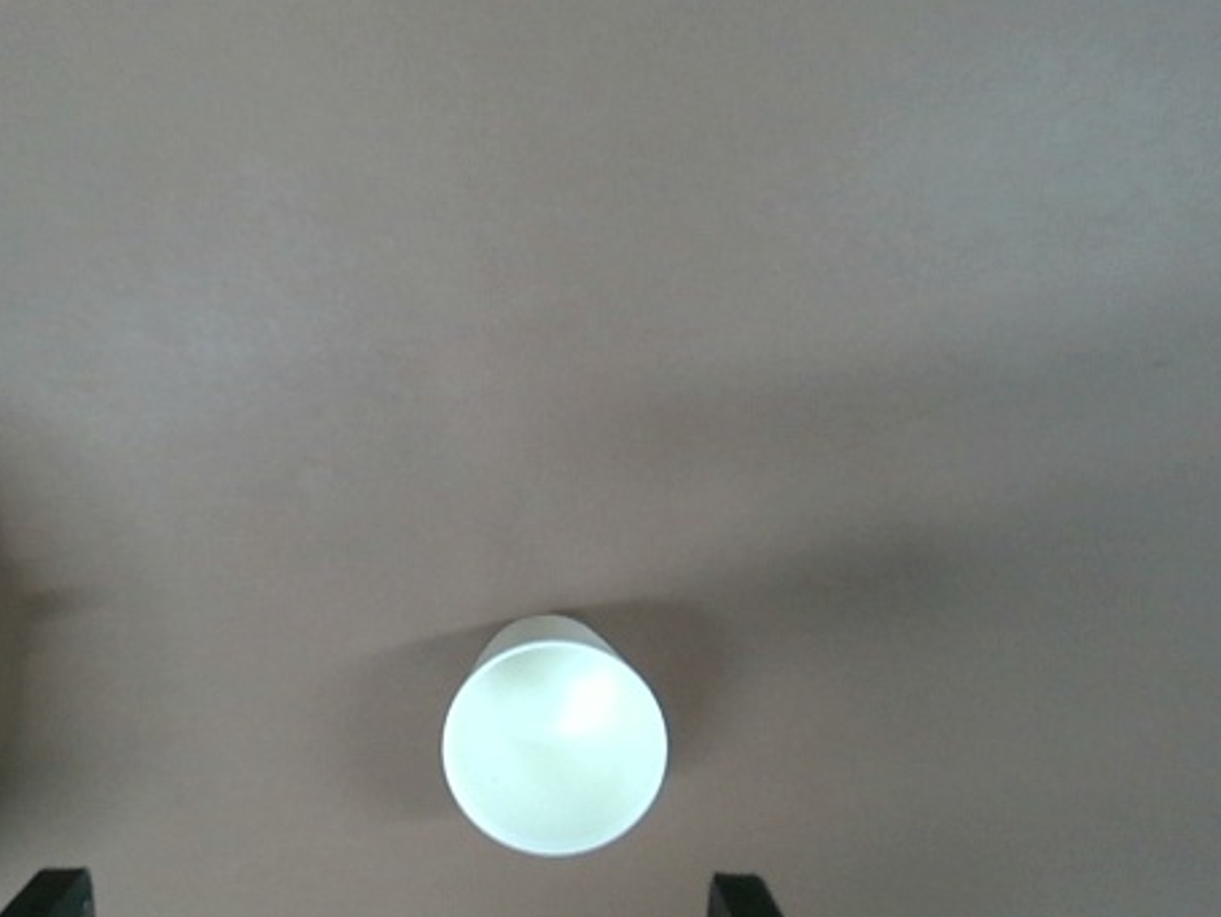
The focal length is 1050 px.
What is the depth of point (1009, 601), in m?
0.427
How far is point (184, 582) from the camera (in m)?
0.439
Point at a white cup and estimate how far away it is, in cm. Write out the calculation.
Location: (544, 740)
Endpoints: (472, 822), (628, 666)
Apparent size = sqrt((628 - 472)^2 + (822 - 666)^2) = 221 px
Actual size ≈ 7.6 cm
Depth = focal length * actual size / apparent size = 1050 * 7.6 / 221 = 36.1 cm
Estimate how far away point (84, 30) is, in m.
0.406
